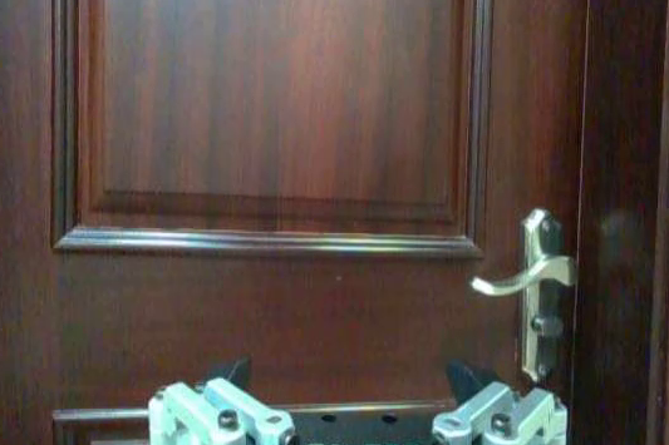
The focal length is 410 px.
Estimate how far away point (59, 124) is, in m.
0.406
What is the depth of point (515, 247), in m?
0.476
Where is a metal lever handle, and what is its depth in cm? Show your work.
Location: (554, 266)
Edge pixels: (470, 283), (575, 268)
Apparent size = sqrt((575 - 470)^2 + (283 - 268)^2) = 106 px
Real size: about 11.6 cm
Distance from the camera = focal length * real size / apparent size = 410 * 11.6 / 106 = 44.9 cm
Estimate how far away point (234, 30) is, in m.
0.428
